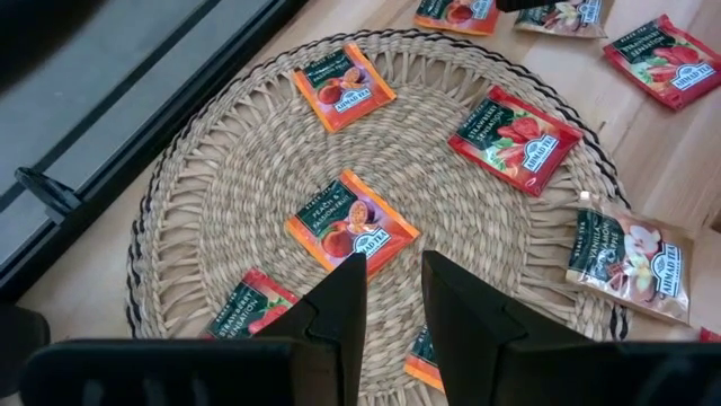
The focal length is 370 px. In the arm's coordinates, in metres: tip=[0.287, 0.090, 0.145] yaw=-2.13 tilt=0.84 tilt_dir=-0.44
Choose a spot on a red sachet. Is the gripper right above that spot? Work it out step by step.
Red sachet: pixel (665, 60)
Where the gripper would land: (407, 338)
Offset right in the picture: about 0.211 m
Offset up in the picture: about 0.199 m
Picture right, in the arm's axes = (cos(yaw), sin(yaw)) = (cos(-2.13), sin(-2.13)) = (-0.531, -0.848)
Picture up, in the arm's axes = (-sin(yaw), cos(yaw)) = (0.848, -0.531)
Move = offset right * picture right + offset up * picture up = 0.211 * (-0.531, -0.848) + 0.199 * (0.848, -0.531) = (0.057, -0.285) m
New position = tip + move = (0.287, 0.090) + (0.057, -0.285) = (0.344, -0.195) m
Length of the move = sqrt(0.057^2 + (-0.285)^2) = 0.291 m
Lined up (within 0.02 m)? 0.291 >= 0.02, so no
